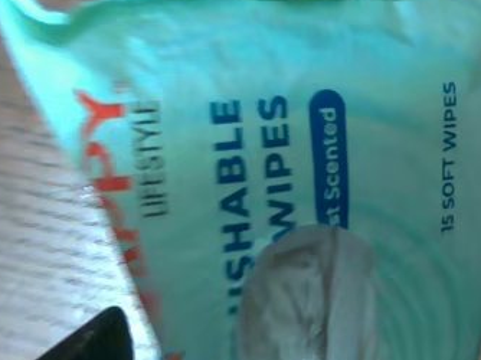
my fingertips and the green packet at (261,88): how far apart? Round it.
5 cm
